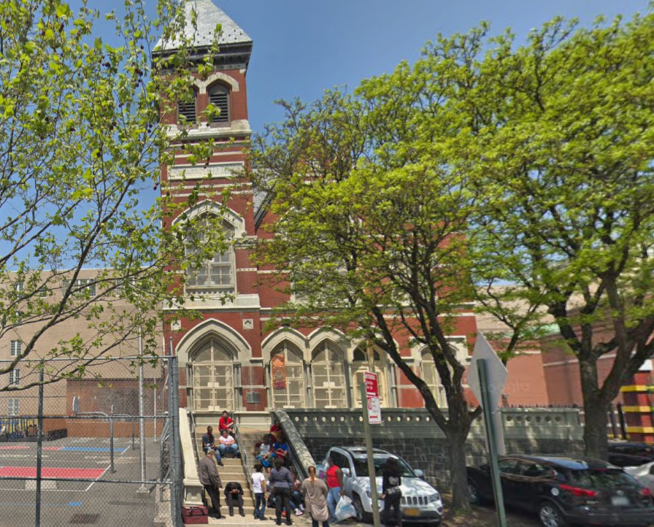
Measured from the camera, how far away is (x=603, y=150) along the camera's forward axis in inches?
494

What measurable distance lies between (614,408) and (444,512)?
2290cm

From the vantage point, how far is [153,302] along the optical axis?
364 inches

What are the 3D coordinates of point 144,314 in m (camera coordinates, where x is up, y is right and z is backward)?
(-0.94, -3.36, -10.15)

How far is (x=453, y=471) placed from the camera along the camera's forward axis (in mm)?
14727

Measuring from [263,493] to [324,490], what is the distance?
212 centimetres

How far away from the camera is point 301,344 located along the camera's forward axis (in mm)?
24797

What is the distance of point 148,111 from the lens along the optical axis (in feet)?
24.9

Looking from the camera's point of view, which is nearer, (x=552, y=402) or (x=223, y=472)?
(x=223, y=472)

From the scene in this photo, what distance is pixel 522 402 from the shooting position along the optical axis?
39.7 m

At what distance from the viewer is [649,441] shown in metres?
27.1

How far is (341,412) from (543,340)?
25.1 feet

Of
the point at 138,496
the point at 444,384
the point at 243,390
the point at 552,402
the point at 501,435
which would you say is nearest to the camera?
the point at 501,435

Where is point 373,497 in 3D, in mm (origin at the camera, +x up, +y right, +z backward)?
(-3578, 706, -8438)

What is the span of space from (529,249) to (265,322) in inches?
525

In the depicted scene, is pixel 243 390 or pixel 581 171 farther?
pixel 243 390

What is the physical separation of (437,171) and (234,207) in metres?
14.0

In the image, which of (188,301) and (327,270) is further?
(188,301)

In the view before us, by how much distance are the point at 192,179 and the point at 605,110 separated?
17.2 meters

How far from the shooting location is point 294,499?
14312 millimetres

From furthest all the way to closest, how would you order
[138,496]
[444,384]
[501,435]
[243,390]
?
[243,390]
[444,384]
[138,496]
[501,435]

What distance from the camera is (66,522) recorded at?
33.2ft

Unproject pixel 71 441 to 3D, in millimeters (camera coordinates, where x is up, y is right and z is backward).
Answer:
(-4276, -6134, -13305)
